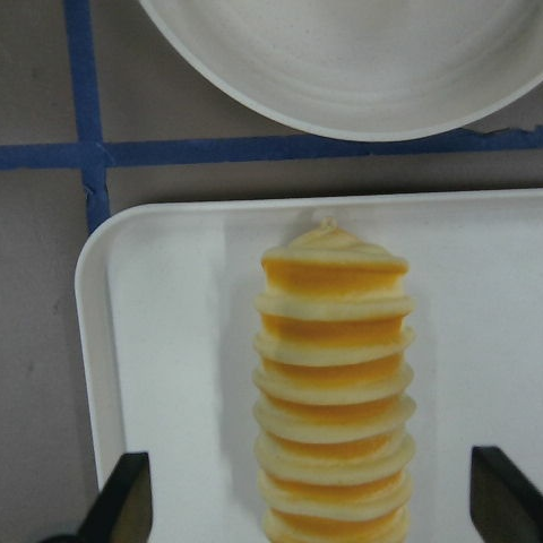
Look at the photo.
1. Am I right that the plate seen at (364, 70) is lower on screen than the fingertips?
no
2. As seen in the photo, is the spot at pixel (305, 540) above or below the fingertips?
below
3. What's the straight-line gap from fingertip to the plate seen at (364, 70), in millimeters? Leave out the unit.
149
